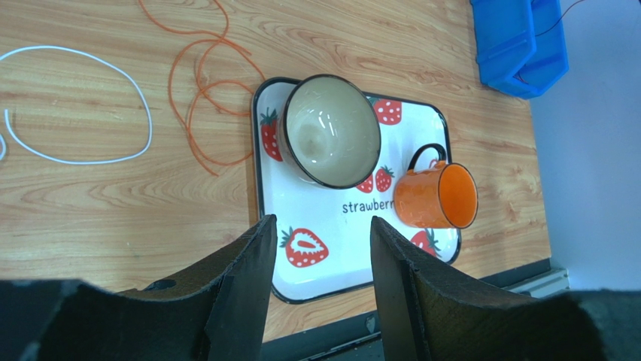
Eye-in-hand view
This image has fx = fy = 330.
Input: To tow the orange mug at (x=435, y=192) toward the nearer side edge of the picture, do you pull it left?
Output: no
Input: Which way should the gripper drift, right or left, to bump into the orange mug at (x=435, y=192)?
Output: right
